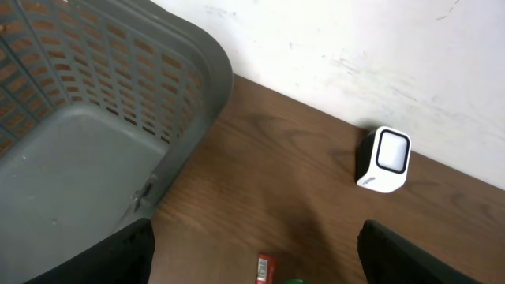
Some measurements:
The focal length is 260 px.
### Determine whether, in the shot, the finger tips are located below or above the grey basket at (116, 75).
The finger tips appear below the grey basket at (116, 75) in the shot.

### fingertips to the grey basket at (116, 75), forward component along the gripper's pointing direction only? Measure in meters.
The grey basket at (116, 75): 0.308 m.

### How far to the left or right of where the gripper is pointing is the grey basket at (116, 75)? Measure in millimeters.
Roughly 203 mm left for the grey basket at (116, 75).

